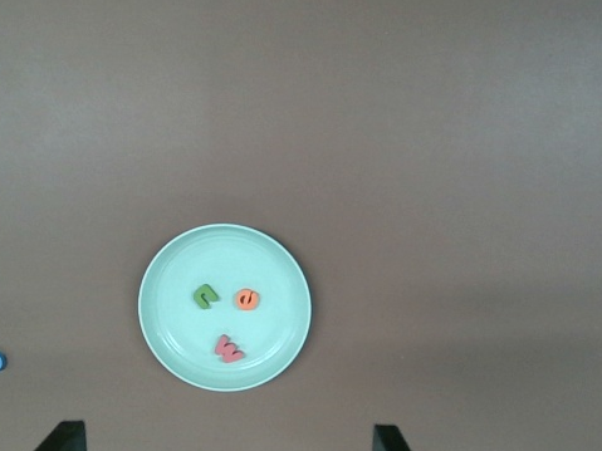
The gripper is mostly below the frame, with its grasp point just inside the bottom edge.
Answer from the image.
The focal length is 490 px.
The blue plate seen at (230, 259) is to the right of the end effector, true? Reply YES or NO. NO.
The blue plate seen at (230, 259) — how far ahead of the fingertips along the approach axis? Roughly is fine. Close to 41cm.
